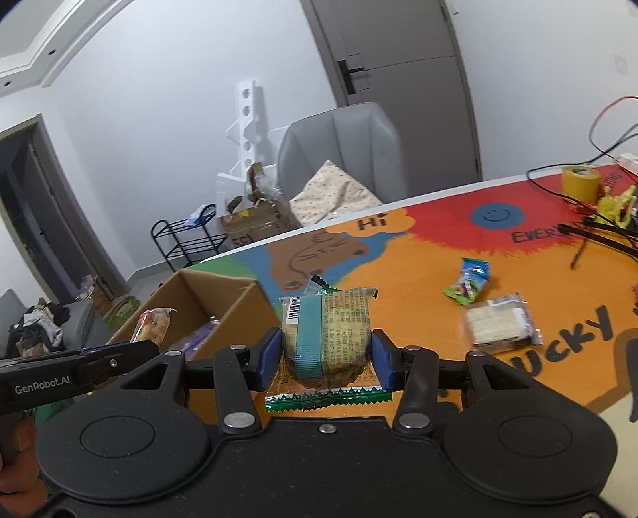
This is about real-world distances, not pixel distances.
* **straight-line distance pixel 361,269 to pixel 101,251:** 112.4 inches
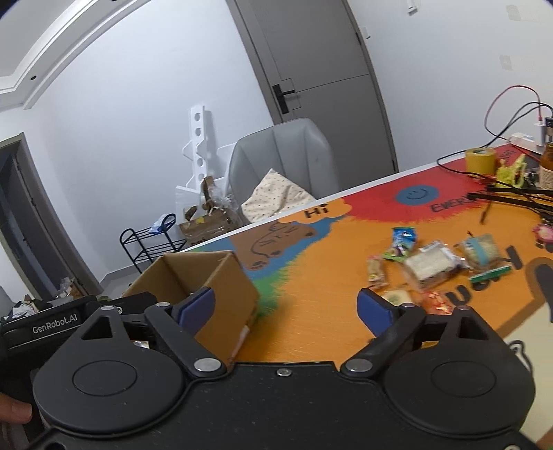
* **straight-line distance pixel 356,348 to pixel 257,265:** 10.2 inches
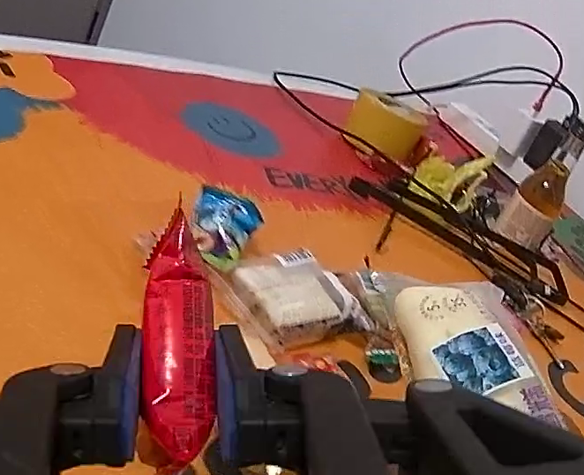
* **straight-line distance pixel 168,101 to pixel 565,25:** 27.2 inches
